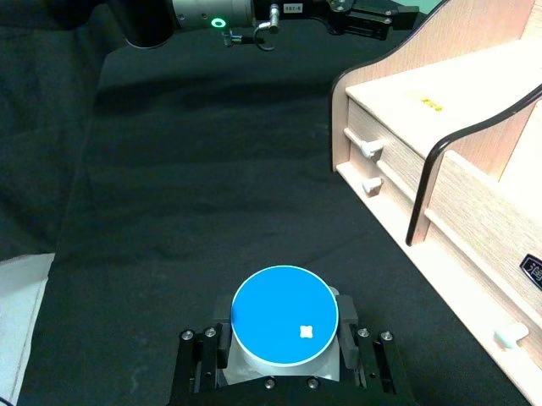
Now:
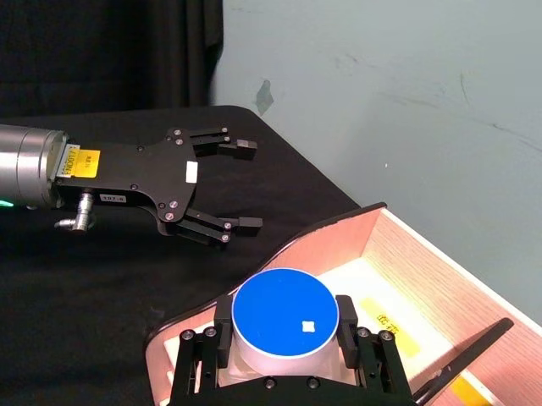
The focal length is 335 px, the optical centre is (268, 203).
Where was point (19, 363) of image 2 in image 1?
[233, 151]
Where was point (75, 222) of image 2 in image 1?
[270, 23]
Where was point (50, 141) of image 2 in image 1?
out of view
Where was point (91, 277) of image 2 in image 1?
[267, 110]
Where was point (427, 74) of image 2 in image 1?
out of view
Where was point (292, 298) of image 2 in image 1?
moved
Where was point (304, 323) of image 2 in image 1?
moved
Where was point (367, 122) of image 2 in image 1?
out of view
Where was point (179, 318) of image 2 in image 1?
[357, 67]
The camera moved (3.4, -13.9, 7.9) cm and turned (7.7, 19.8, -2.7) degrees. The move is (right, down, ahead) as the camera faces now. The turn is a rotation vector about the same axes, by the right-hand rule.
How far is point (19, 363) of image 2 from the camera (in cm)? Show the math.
In image 1: (233, 151)
Lens distortion: small
With the camera's turn undone = (233, 151) rotated by (-7.7, -19.8, 2.7) degrees = (109, 189)
Disparity in y = 189 − 363 = -174 px
Pixels from centre = 189 − 203 = -14 px
Depth = (focal length × move down − pixels from centre × move ahead) / disparity = (335 × (-13.9) − (-14) × 7.9) / (-174) = (-4656.5 − (-110.6)) / (-174) = -4545.9 / (-174) = 26.1 cm
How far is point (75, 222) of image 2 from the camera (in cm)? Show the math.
In image 1: (270, 23)
Lens distortion: small
With the camera's turn undone = (270, 23) rotated by (-7.7, -19.8, 2.7) degrees = (161, 67)
Disparity in y = 67 − 222 = -155 px
Pixels from centre = 67 − 203 = -136 px
Depth = (focal length × move down − pixels from centre × move ahead) / disparity = (335 × (-13.9) − (-136) × 7.9) / (-155) = (-4656.5 − (-1074.4)) / (-155) = -3582.1 / (-155) = 23.1 cm
